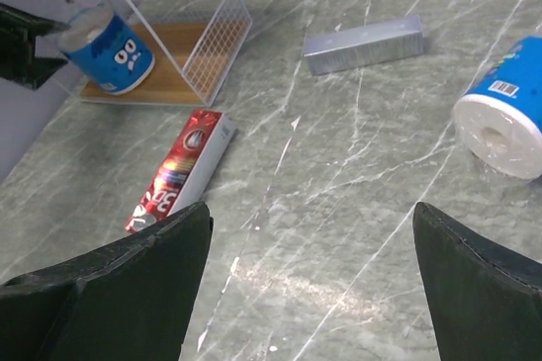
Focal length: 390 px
If a torch held at the camera lights two identical objects, which ends up lit more weakly, the grey bar or the roll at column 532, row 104?

the grey bar

Rotate this image 180 degrees: would the grey bar then appear higher than the roll?

no

From the camera's point of view, which way should the gripper move to get away from the grey bar, left or right?

left

Were the photo reflected across its vertical midline, where would the grey bar end up, left or right?

left

A scanner reads this picture one horizontal line at a time, beginning with the bottom line. Which of the roll or the grey bar does it reach first?

the roll

Scanning the camera image from right to left, does the roll show up later than the gripper?

no

